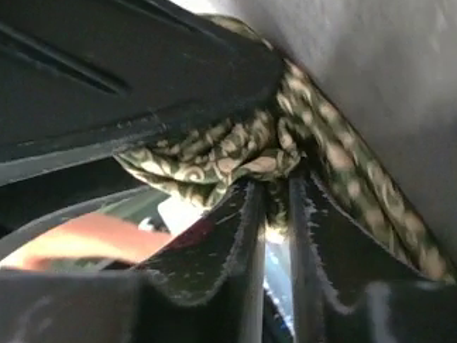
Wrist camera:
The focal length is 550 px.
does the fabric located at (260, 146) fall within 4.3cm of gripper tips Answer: Yes.
